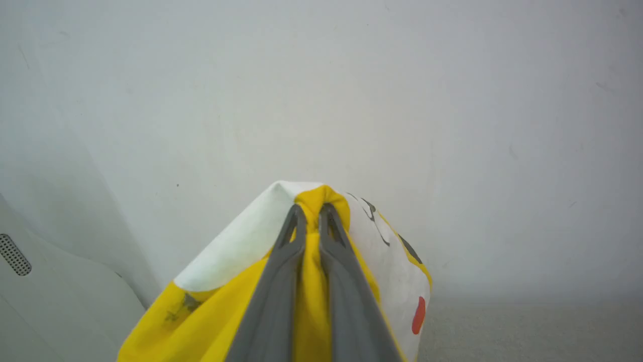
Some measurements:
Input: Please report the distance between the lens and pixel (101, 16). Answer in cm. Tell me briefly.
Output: Estimated at 40.9 cm.
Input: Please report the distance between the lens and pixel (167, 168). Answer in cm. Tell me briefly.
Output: Estimated at 57.2 cm.
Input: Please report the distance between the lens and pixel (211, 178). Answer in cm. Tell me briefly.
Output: Estimated at 55.7 cm.
